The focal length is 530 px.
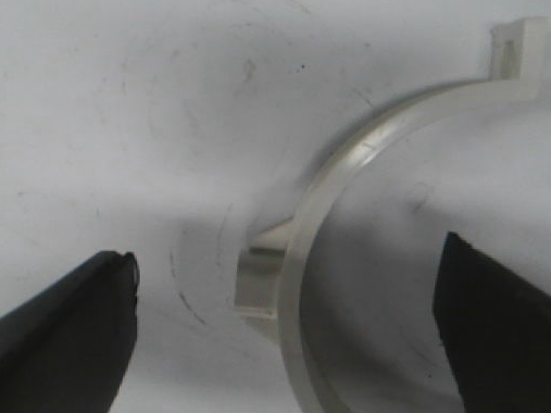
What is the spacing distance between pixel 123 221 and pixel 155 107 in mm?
35

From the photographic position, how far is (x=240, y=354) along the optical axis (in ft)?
0.54

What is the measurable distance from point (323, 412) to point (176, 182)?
75 millimetres

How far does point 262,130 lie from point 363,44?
38 millimetres

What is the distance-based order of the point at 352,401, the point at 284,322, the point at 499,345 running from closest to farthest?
the point at 499,345
the point at 284,322
the point at 352,401

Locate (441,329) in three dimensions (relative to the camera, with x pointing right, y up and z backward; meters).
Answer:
(0.037, -0.027, -0.120)

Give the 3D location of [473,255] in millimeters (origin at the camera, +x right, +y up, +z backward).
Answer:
(40, -10, -108)

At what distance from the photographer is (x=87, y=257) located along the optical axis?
0.524ft

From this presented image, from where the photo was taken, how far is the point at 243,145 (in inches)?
6.02

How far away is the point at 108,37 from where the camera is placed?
14.8cm

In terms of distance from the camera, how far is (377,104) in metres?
0.15

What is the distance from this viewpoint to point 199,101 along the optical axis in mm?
151

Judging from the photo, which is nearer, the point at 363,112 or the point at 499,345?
the point at 499,345

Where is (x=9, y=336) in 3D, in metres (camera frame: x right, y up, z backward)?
(-0.037, -0.018, -0.078)

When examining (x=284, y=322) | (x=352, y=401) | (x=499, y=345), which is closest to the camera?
(x=499, y=345)

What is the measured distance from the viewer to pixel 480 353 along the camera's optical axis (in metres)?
0.10

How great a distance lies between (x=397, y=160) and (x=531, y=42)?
0.151 feet

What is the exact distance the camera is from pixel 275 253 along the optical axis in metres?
0.15

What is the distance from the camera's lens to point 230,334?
0.16 meters

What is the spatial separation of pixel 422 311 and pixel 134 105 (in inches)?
4.05

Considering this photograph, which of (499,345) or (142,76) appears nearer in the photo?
(499,345)

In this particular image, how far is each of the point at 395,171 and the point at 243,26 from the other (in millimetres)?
60
